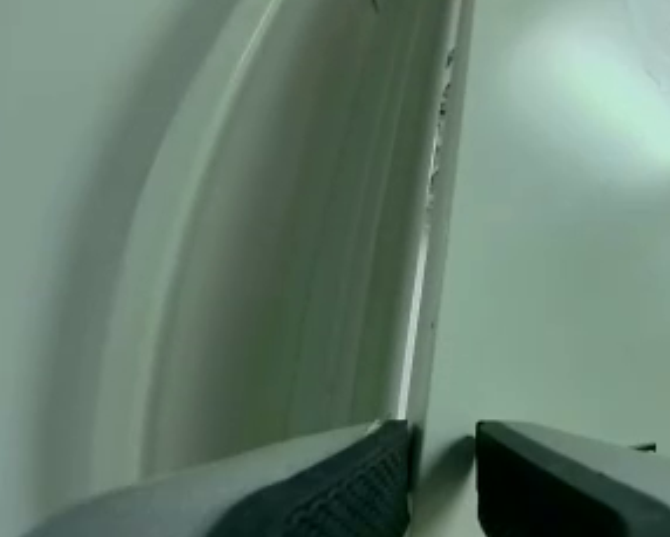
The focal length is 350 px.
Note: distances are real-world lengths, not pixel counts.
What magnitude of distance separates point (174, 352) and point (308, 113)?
12.4cm

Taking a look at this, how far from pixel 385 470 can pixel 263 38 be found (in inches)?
7.99

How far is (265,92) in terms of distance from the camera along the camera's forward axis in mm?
169

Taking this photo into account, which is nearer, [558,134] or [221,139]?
[558,134]

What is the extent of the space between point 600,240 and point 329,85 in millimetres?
154

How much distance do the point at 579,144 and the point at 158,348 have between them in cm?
19.9

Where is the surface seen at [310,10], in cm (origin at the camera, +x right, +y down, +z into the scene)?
(-2.2, -14.8, 18.2)

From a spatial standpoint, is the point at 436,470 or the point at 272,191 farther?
the point at 272,191

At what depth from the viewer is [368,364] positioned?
0.411ft

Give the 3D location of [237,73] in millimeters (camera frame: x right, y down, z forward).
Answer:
(-53, -96, 168)

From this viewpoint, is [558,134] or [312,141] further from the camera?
[312,141]

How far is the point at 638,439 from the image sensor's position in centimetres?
11.4

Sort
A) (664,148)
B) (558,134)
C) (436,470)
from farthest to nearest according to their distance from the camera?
(664,148) > (558,134) > (436,470)

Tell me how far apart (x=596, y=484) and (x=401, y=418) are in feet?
0.20

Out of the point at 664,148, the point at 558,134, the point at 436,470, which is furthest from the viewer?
the point at 664,148

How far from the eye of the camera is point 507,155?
0.12 meters

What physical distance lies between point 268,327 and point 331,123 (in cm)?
10.2

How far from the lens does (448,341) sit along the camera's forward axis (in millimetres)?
99

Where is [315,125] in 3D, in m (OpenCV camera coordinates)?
(-0.012, -0.070, 0.170)

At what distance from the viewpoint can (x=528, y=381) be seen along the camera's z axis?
102 mm

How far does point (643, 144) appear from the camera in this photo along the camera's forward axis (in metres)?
0.14

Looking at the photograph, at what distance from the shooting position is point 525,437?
0.09 meters

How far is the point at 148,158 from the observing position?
16.2 centimetres
